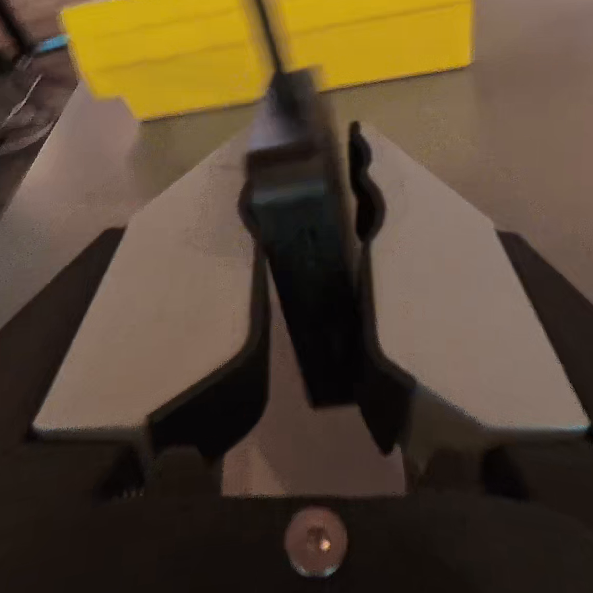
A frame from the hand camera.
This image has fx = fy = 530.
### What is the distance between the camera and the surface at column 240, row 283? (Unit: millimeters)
86 mm.

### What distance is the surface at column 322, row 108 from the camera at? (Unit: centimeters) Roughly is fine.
10 cm.

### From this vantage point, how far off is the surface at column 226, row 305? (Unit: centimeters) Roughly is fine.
8 cm.

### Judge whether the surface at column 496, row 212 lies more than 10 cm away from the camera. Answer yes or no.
Yes.

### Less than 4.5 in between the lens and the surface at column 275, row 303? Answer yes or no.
No.

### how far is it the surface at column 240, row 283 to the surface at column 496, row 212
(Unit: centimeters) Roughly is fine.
21 cm.

